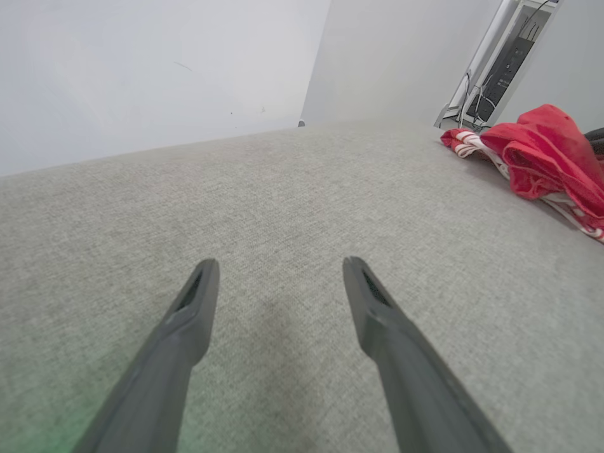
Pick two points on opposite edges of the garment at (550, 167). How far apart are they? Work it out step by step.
Actual size ≈ 8.4 cm
Edges: (529, 199), (578, 128)
Apparent size = √((578 - 529)² + (199 - 128)²) = 86 px
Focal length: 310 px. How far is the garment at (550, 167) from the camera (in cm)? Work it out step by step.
Depth = focal length · actual size / apparent size = 310 · 8.4 / 86 = 30.3 cm
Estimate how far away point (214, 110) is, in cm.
46.6
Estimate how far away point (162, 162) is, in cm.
20.4
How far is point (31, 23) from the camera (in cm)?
26.9
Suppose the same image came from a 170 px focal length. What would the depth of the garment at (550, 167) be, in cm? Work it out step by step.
Depth = focal length · actual size / apparent size = 170 · 8.4 / 86 = 16.6 cm
